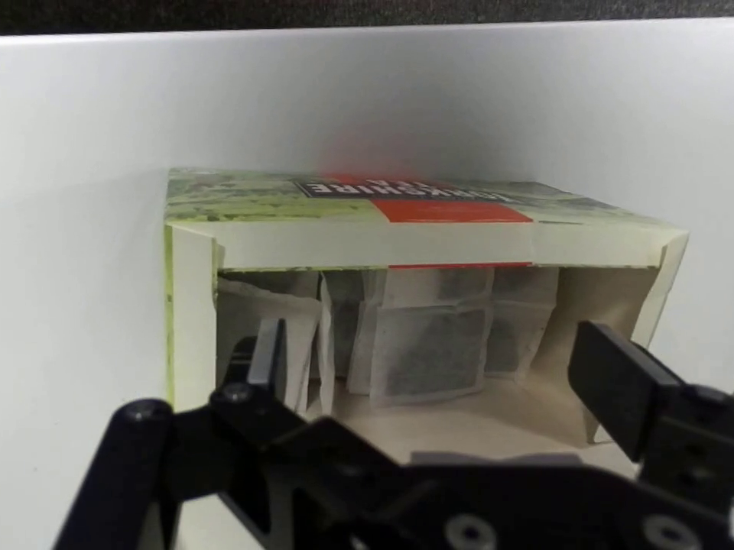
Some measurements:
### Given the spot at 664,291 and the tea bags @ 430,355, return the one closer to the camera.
The spot at 664,291 is nearer the lens.

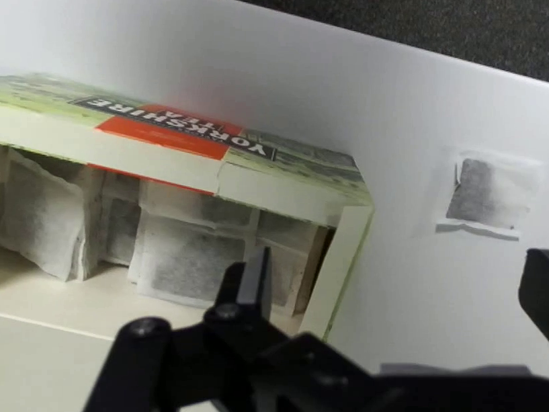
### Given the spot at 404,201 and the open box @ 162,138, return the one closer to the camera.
The open box @ 162,138 is nearer the lens.

